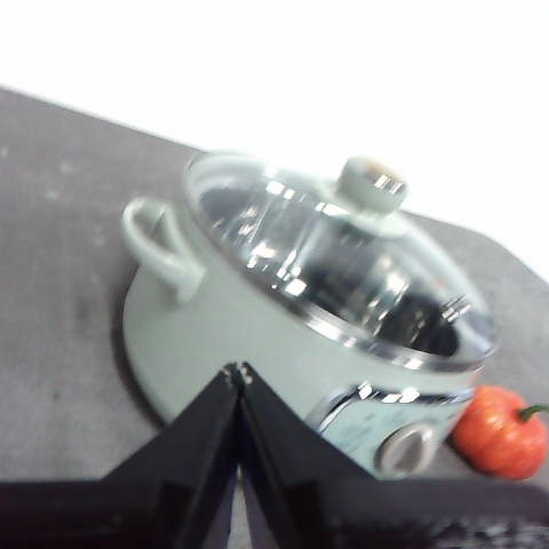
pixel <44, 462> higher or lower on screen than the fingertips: Lower
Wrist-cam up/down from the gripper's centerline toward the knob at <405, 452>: Down
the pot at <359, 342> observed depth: 26.7 cm
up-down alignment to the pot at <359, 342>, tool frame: 5.4 cm down
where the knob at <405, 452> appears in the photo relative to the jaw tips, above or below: Below
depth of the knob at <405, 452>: 29.5 cm
